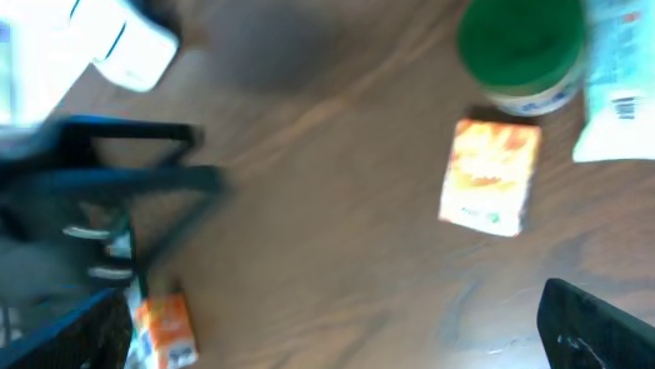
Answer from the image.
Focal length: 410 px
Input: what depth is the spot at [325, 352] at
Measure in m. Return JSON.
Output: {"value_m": 0.373}
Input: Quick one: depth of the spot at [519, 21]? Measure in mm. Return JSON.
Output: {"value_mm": 219}
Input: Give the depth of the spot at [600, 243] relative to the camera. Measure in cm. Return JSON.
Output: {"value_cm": 26.3}
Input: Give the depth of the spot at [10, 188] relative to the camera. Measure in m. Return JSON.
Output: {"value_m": 0.173}
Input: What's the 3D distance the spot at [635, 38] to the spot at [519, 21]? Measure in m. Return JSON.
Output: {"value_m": 0.079}
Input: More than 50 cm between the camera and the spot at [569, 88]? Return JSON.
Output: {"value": false}
